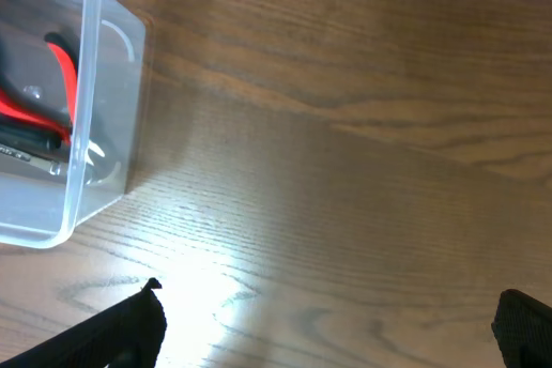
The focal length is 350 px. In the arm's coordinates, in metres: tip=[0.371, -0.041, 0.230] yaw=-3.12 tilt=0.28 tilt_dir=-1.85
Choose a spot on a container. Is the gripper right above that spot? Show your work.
Container: pixel (41, 203)
Going straight down, the gripper lands at: (305, 187)
Gap right in the picture ≈ -0.245 m
Gap up in the picture ≈ -0.015 m
Picture right, in the arm's axes = (cos(yaw), sin(yaw)) = (cos(-3.12), sin(-3.12)) = (-1.000, -0.022)
Picture up, in the arm's axes = (-sin(yaw), cos(yaw)) = (0.022, -1.000)
Move = gap right · picture right + gap up · picture up = -0.245 · (-1.000, -0.022) + (-0.015) · (0.022, -1.000) = (0.245, 0.020) m
New position = tip + move = (0.371, -0.041) + (0.245, 0.020) = (0.616, -0.021) m
Length of the move = √(0.245² + 0.020²) = 0.246 m
Lined up (within 0.02 m)? 0.246 ≥ 0.02, so no
